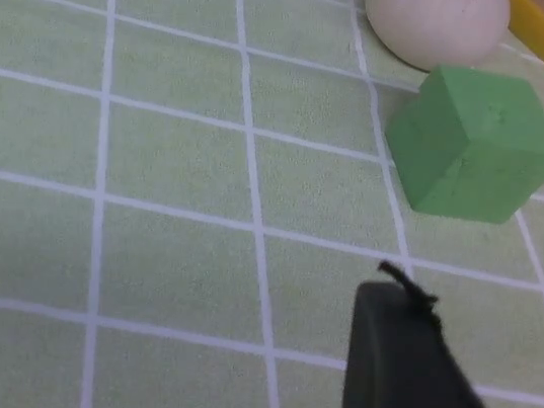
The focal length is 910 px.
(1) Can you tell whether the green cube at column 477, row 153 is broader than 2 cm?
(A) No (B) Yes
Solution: B
